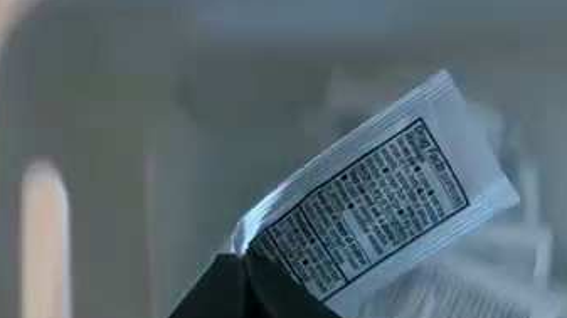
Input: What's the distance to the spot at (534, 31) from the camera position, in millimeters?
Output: roughly 175 millimeters
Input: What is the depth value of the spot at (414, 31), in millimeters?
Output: roughly 178 millimeters
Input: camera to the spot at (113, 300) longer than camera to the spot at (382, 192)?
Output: yes
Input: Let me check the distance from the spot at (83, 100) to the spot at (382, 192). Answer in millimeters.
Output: roughly 109 millimeters
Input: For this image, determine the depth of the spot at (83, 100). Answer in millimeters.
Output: roughly 173 millimeters
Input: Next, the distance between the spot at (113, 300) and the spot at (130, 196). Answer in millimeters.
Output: roughly 35 millimeters
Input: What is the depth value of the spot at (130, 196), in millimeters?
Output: roughly 179 millimeters
